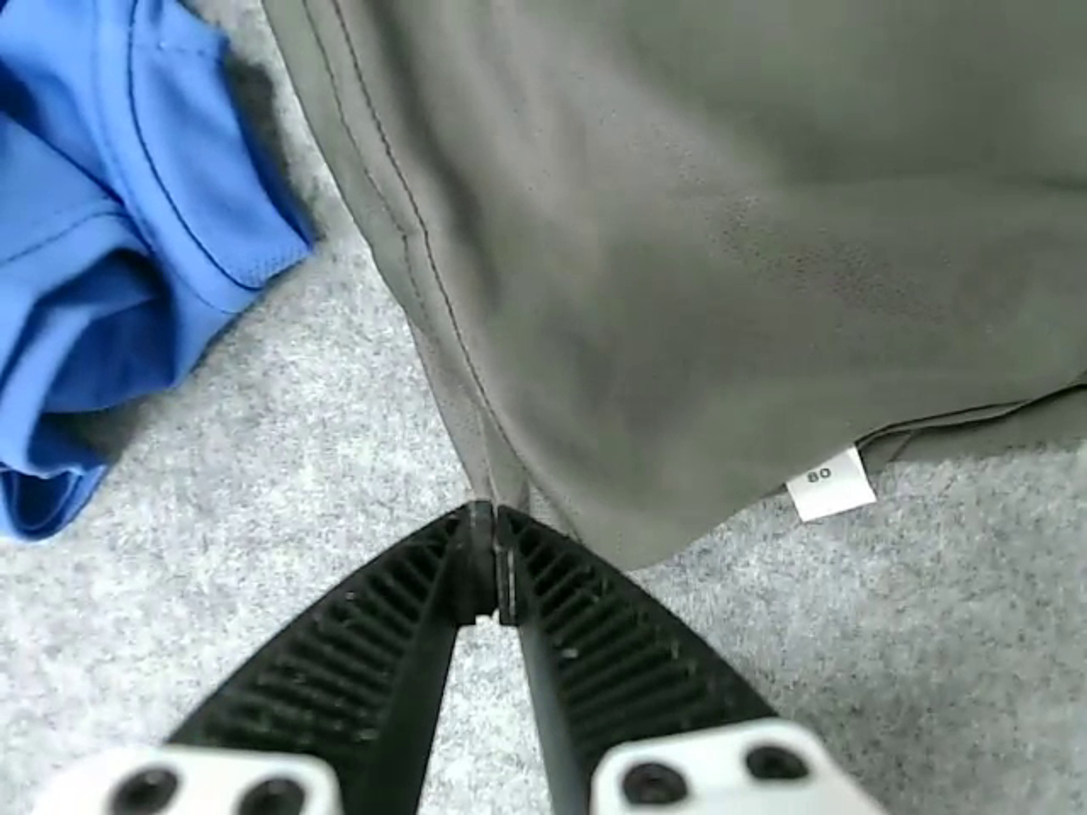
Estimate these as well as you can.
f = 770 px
Query: Does the small white label @ column 822, row 488 measure less than 3cm from side to side? Answer yes or no.
Result: yes
